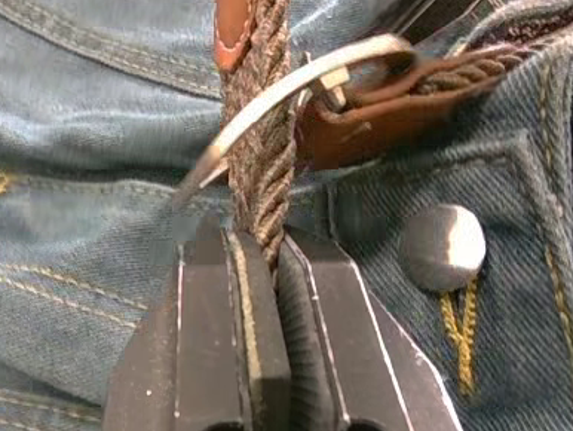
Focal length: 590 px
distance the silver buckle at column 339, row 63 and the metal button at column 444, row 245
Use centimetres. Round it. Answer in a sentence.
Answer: The segment joining the silver buckle at column 339, row 63 and the metal button at column 444, row 245 has a length of 3 centimetres.
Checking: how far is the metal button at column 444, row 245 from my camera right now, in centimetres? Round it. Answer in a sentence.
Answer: The range from the camera to the metal button at column 444, row 245 is 9 centimetres.
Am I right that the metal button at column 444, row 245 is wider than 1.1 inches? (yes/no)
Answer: no
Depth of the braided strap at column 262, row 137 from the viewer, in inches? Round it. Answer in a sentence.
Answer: From the viewpoint of this photo, the braided strap at column 262, row 137 is 3 inches away.
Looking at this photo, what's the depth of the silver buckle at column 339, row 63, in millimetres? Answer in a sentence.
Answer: The estimated depth of the silver buckle at column 339, row 63 from the camera is 88 millimetres.
